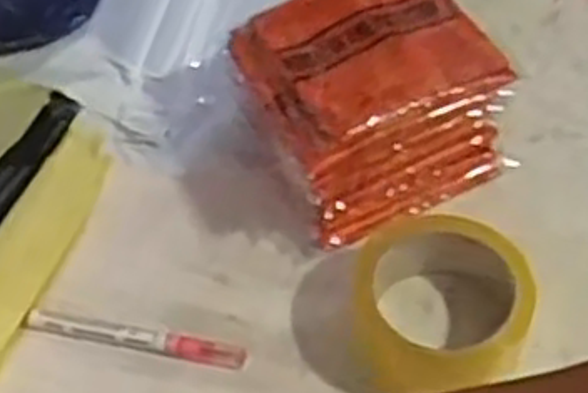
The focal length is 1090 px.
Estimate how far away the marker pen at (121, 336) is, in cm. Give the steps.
Opposite edges: (28, 315), (246, 360)
True size parallel to the image plane ≈ 13.1 cm
Size in pixels = sqrt((246 - 28)^2 + (360 - 315)^2) = 223 px
Depth = focal length * true size / size in pixels = 1090 * 13.1 / 223 = 64.0 cm
